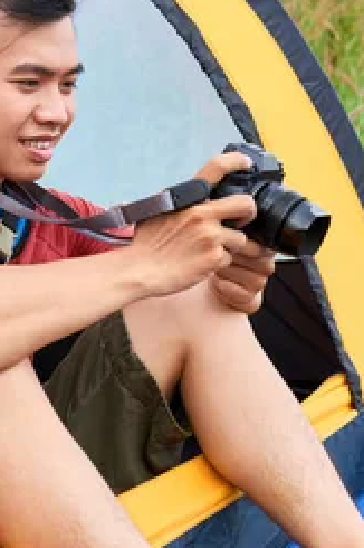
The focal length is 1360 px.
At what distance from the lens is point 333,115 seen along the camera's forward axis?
8.59 ft

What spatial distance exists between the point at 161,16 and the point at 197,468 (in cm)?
99

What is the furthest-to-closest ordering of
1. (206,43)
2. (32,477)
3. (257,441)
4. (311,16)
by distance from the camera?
(311,16), (206,43), (257,441), (32,477)

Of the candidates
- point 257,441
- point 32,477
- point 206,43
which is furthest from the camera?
point 206,43

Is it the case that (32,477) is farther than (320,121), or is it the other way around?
(320,121)

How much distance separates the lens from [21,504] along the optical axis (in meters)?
1.48

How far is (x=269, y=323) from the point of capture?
2.62 meters

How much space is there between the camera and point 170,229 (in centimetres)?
154

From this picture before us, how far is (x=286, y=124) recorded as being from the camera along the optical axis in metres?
2.46

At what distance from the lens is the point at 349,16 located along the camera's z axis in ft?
18.2

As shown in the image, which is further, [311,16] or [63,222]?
[311,16]

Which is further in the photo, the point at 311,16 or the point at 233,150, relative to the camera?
the point at 311,16

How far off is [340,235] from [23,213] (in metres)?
0.98

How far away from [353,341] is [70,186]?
68 centimetres

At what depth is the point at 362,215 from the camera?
8.70 ft

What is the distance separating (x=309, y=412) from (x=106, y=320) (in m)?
0.64

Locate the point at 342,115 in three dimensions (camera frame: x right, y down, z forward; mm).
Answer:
(311, -307, 2633)

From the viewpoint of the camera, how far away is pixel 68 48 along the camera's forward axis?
178 cm

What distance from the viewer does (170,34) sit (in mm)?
2549

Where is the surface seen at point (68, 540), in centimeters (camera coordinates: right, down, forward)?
(-12, 29, 148)

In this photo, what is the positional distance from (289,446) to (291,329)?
35.6 inches

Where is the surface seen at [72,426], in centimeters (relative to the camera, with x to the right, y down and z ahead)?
(-14, 20, 176)

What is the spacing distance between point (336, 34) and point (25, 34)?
12.5 feet
